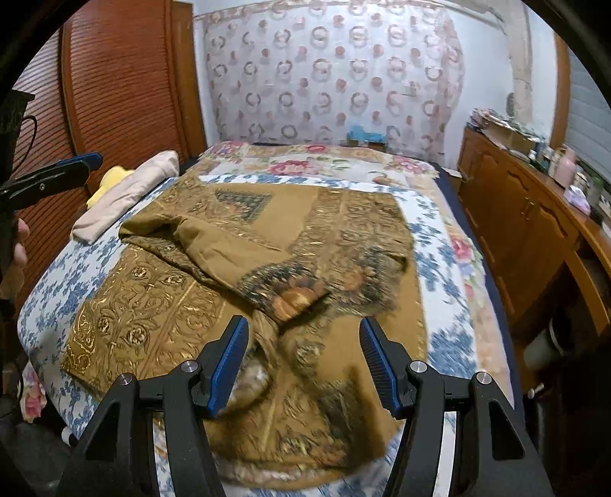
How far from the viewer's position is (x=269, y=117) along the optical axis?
1.79m

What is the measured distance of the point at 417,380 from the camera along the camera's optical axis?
6.8 cm

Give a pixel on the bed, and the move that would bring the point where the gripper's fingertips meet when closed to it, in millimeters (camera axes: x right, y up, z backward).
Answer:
(451, 344), offset (123, -34, -38)

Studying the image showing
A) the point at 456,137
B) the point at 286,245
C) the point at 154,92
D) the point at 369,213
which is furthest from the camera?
the point at 456,137

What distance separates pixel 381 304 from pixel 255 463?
14.7 cm

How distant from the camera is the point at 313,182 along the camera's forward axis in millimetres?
361

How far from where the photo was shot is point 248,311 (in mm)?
182

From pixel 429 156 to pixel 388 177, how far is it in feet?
3.18

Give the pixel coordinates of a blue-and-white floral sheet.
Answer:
[57, 291]

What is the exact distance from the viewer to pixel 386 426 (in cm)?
11.4

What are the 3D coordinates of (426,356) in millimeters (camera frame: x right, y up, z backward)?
(92, -72, -155)

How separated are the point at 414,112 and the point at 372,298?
191.8 cm

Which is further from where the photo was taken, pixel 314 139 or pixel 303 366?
pixel 314 139

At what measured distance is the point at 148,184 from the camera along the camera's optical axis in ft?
1.40

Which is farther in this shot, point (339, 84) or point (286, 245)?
point (339, 84)

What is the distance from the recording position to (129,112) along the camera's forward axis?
2.405 feet

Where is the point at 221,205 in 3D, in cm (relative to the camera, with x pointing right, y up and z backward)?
(-11.6, 7.8, -31.1)

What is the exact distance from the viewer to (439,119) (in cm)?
141.1
